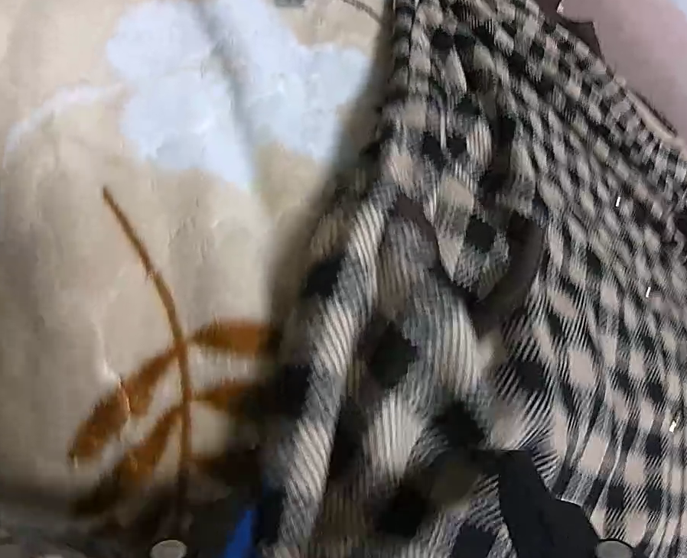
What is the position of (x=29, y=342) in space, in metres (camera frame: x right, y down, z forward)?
(-0.073, 0.012, 0.091)

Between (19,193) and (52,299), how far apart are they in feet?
0.096

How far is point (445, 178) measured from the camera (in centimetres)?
17.1

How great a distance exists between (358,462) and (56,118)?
0.400 feet

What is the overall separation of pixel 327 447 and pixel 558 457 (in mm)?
86

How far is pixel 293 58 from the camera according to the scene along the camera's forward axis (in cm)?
16.3

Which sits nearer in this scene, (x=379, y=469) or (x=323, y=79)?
(x=379, y=469)

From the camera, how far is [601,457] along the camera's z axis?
15.7 cm

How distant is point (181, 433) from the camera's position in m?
0.109

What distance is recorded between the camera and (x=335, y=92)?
16.9 cm

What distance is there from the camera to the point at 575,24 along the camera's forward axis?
466 mm

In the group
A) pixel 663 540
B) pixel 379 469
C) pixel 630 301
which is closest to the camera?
pixel 379 469

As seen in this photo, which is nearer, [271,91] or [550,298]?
[271,91]

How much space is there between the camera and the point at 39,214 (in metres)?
0.098

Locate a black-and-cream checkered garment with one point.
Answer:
(589, 285)

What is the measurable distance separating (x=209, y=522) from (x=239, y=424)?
36 millimetres

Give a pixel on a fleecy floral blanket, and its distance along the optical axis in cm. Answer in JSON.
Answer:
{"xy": [53, 170], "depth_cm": 10.2}

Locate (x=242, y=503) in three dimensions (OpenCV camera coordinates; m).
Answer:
(-0.022, 0.045, 0.088)

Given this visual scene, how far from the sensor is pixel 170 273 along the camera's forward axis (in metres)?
0.112
